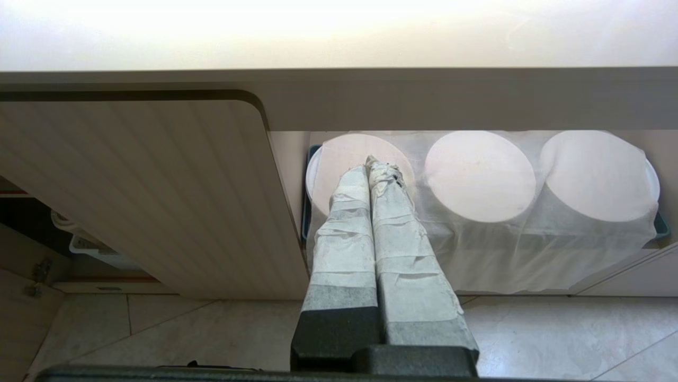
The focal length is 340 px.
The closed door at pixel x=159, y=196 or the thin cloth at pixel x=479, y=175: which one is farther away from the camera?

The more distant is the thin cloth.

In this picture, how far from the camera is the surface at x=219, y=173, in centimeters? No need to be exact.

Roughly 47 cm.

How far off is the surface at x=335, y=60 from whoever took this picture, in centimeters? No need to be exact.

Somewhere near 33 cm.

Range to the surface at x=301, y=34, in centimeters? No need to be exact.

Its depth is about 35 cm.

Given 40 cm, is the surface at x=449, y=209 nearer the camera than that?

No

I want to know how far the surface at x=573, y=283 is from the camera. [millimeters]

The surface at x=573, y=283 sits about 927 mm away.

